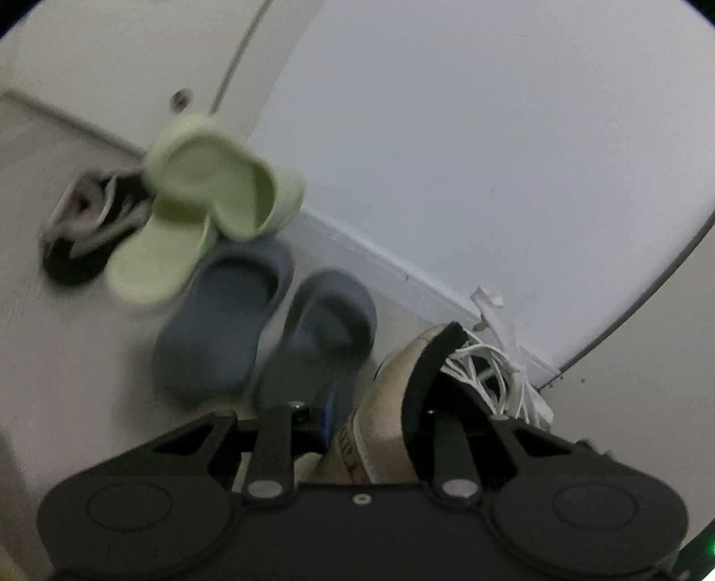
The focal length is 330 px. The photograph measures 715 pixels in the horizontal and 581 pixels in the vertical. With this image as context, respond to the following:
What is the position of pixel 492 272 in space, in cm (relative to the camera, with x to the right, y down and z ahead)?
(23.4, -3.4, 55.7)

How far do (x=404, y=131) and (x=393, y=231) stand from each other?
17.0cm

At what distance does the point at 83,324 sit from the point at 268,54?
17.41 inches

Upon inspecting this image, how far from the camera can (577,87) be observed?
13.34 inches

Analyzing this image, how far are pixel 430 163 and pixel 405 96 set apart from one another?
10.9cm

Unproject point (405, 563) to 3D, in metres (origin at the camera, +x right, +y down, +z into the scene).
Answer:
(0.007, 0.042, 0.039)

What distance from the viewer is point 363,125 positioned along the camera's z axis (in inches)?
17.88

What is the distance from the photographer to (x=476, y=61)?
1.189 feet

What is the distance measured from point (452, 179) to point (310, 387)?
358 millimetres

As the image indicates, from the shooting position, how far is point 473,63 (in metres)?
0.366

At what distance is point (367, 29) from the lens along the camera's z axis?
363 millimetres

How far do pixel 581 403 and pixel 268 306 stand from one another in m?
0.659

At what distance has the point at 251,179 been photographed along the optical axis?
34.7 cm

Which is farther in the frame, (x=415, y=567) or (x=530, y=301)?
(x=530, y=301)

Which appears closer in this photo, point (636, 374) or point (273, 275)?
point (273, 275)

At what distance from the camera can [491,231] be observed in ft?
1.689

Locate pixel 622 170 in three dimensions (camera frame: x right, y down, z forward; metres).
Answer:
(0.411, -0.200, 0.387)

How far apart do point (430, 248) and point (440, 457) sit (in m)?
0.513

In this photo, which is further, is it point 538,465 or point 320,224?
point 320,224

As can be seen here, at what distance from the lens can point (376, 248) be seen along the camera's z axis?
580 millimetres

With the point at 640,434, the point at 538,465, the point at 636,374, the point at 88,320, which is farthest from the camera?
the point at 636,374

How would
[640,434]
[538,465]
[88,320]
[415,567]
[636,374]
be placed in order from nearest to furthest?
[415,567] < [538,465] < [88,320] < [640,434] < [636,374]

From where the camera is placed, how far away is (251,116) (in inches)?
18.58
